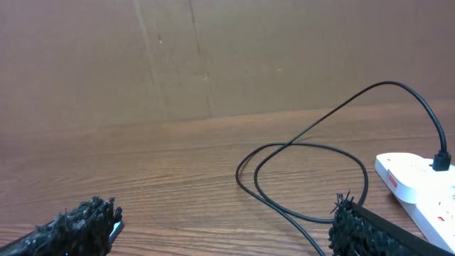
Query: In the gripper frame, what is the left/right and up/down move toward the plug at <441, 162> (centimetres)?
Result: Right: 24.3 centimetres; down: 7.2 centimetres
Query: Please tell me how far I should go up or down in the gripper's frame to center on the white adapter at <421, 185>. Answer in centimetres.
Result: Down: 9.5 centimetres
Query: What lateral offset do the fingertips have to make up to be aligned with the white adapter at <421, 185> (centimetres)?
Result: Right: 21.7 centimetres
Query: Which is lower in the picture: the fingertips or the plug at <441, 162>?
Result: The fingertips
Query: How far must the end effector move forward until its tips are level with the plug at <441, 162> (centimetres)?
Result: 14.8 centimetres
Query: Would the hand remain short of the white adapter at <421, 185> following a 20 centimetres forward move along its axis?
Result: No
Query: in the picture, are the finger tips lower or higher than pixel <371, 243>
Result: Higher
